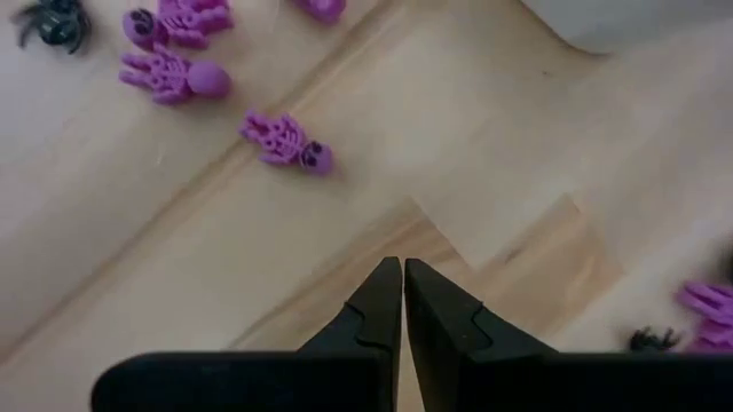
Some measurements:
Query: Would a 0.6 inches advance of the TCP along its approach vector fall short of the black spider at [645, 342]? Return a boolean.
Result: True
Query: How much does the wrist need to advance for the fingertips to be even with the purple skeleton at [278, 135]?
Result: ~4.0 centimeters
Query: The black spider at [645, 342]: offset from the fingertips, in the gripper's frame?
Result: Right: 10.5 centimeters / down: 4.9 centimeters / forward: 2.9 centimeters
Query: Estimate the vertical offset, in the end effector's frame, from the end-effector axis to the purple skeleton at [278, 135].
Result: Up: 3.4 centimeters
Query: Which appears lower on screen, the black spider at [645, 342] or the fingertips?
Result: The black spider at [645, 342]
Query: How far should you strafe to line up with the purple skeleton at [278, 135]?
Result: Left: 4.4 centimeters
